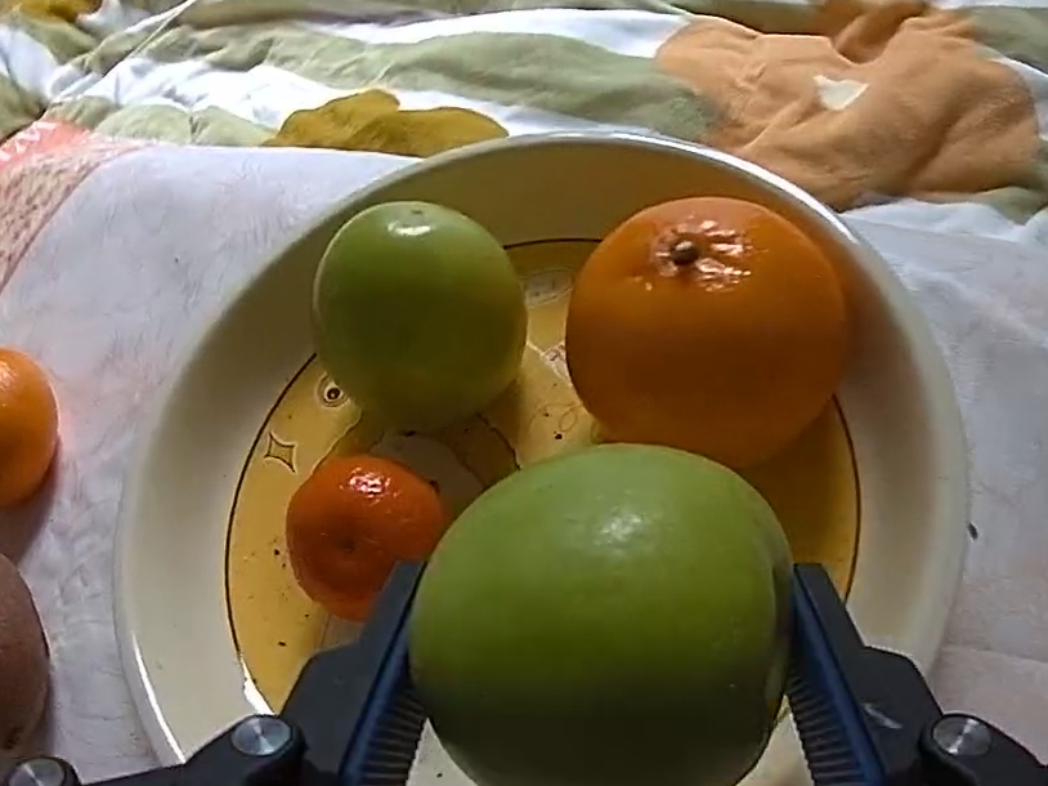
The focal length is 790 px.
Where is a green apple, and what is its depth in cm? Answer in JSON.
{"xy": [419, 315], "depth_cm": 16.8}
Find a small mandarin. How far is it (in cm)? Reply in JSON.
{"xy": [363, 534], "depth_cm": 15.4}
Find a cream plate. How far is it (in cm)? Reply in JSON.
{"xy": [155, 534], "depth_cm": 17.4}
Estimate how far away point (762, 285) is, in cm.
14.8
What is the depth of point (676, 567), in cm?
8.6
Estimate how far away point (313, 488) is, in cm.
16.1
